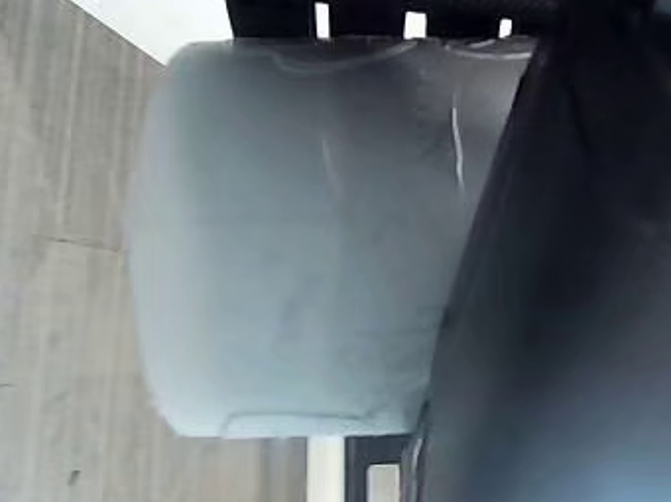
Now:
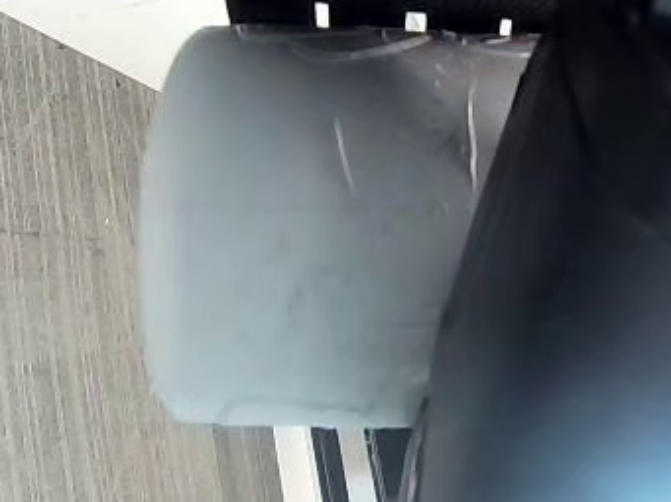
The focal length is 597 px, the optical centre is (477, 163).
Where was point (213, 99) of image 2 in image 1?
moved
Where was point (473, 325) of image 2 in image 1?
on the gripper
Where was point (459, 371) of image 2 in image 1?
on the gripper
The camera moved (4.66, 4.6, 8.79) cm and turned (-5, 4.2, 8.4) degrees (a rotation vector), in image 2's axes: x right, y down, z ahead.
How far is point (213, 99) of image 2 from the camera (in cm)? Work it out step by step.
Match in image 1: it moved, so can't triangulate
Depth by eye ≈ 9.7 cm
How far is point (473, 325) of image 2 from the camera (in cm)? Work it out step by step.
Match in image 1: it moves with the camera, so can't triangulate
Depth by eye ≈ 6.8 cm
